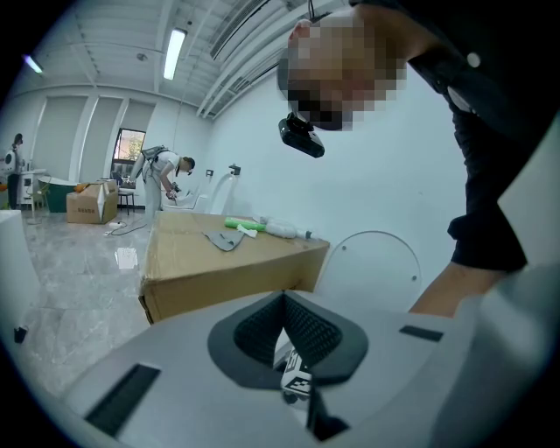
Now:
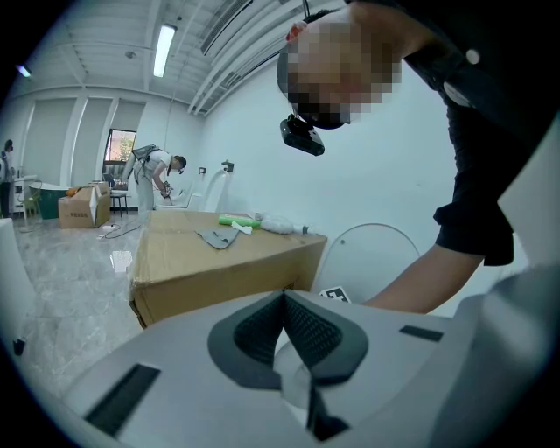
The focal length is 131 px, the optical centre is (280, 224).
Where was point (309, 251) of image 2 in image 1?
[311, 256]
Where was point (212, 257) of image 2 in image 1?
[218, 258]
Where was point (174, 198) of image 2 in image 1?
[181, 198]
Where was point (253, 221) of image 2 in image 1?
[258, 225]
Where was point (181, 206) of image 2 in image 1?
[188, 207]
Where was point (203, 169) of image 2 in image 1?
[210, 171]
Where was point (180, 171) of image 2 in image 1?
[189, 172]
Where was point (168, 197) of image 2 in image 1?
[173, 197]
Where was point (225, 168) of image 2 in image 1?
[232, 171]
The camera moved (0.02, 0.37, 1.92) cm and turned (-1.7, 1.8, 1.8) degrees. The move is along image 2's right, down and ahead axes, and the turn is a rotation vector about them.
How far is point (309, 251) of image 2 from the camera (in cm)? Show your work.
Same point in image 1: (311, 256)
Lens distortion: small
With the camera's turn undone = (311, 256) rotated by (1.7, -1.8, -1.8) degrees = (307, 251)
Parallax in x = 307 - 309 = -2 px, too small to triangulate
Depth by eye ≈ 60.6 cm
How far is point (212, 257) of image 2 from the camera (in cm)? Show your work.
Same point in image 1: (218, 258)
Lens distortion: too large to triangulate
Depth by eye ≈ 31.5 cm
